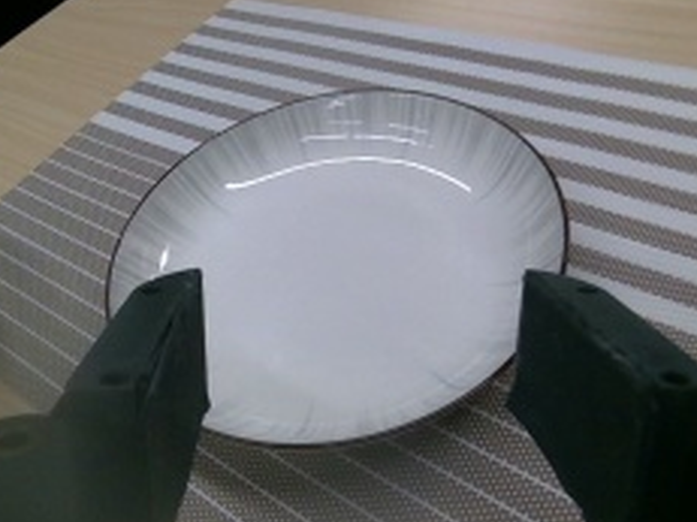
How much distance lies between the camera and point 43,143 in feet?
1.305

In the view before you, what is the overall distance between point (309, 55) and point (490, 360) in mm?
251

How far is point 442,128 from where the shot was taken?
298 millimetres

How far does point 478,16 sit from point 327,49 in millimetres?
91

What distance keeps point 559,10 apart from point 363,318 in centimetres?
23.8

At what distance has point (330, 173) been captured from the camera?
0.315 meters

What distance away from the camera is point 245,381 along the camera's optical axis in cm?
24.6

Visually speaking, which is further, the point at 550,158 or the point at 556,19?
the point at 556,19

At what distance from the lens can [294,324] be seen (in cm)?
26.4

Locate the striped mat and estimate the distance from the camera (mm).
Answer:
(644, 200), 282 mm

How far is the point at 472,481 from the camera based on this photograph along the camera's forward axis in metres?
0.217

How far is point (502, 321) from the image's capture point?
0.786 feet

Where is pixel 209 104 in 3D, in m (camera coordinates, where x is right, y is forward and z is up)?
(-0.083, 0.389, 0.094)

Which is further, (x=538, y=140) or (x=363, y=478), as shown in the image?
(x=538, y=140)

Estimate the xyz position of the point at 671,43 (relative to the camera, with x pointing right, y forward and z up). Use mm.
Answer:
(164, 347, 111)

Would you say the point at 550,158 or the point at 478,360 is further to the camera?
the point at 550,158

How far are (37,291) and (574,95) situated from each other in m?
0.282

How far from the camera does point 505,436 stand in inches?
8.85
